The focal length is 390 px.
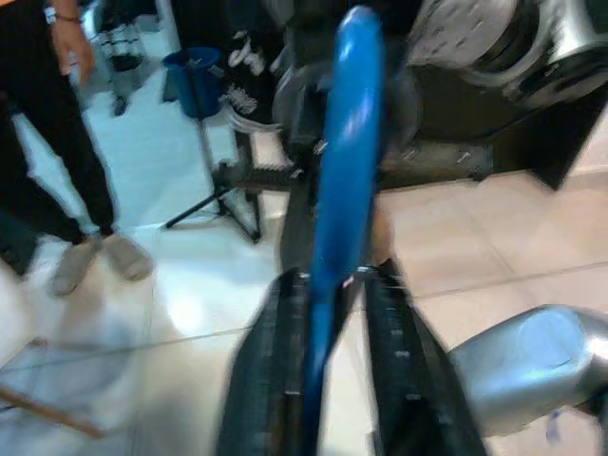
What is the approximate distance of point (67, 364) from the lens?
3.184 ft

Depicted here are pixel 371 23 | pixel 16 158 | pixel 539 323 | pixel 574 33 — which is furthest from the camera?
pixel 16 158

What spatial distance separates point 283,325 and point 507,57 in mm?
247

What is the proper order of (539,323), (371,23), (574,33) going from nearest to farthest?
(371,23), (574,33), (539,323)

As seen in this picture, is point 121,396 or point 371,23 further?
point 121,396

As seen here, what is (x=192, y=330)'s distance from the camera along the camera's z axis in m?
1.040

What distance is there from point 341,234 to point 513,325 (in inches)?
12.25

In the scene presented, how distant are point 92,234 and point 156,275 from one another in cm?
23.1

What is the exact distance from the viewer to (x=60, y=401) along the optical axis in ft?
2.987

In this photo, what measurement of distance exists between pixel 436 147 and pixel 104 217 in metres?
1.119

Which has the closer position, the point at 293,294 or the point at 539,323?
the point at 293,294

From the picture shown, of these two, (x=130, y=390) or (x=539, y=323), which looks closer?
(x=539, y=323)

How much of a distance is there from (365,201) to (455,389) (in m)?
0.041

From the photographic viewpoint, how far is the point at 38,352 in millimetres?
991

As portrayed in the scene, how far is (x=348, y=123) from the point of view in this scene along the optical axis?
0.270 feet

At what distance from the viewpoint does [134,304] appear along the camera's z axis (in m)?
1.098

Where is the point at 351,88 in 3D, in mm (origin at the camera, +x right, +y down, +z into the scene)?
(9, -28, 81)

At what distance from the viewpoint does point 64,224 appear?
3.413 feet

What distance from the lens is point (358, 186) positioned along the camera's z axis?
3.34 inches

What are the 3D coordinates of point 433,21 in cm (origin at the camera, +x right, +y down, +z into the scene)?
(7.1, -11.4, 21.7)

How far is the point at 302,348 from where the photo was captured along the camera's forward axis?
0.249ft

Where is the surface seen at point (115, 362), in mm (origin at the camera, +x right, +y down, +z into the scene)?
(-480, 347, 976)
